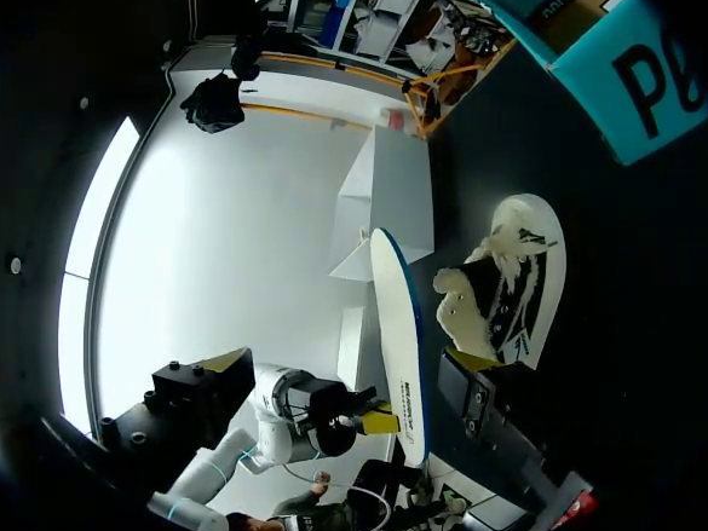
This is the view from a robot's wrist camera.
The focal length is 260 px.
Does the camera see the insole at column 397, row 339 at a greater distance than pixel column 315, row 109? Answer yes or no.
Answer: no
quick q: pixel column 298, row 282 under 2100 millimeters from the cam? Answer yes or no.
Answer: yes
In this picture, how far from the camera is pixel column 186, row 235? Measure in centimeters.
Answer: Looks like 149.2 centimeters.
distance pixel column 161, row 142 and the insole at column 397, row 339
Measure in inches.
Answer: Straight line: 94.5 inches.
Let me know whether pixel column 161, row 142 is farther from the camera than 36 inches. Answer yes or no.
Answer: yes
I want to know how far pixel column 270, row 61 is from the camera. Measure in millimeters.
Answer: Somewhere near 1592 millimeters.
